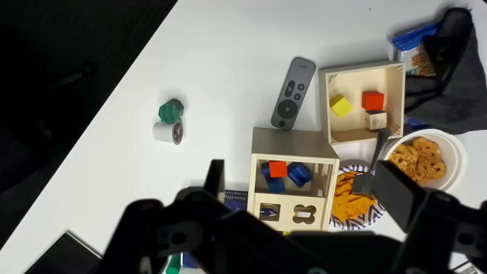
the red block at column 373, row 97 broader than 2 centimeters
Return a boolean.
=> true
